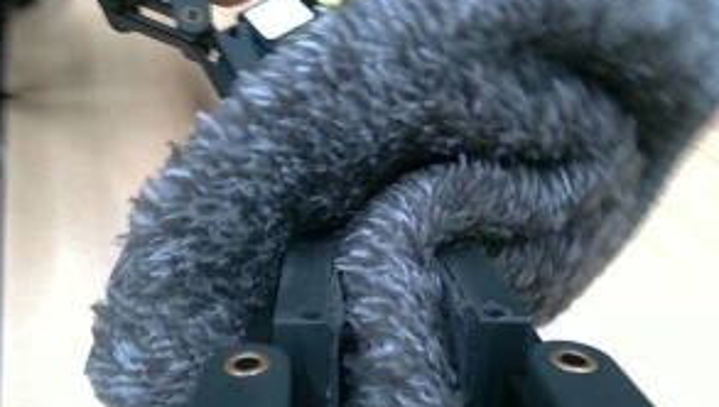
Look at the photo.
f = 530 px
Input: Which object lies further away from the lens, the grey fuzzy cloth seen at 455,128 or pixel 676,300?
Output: pixel 676,300
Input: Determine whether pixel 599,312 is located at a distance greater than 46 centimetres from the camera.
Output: No.
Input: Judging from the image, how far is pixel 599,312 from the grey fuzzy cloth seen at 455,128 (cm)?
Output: 15.8
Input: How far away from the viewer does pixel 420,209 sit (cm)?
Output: 8.9
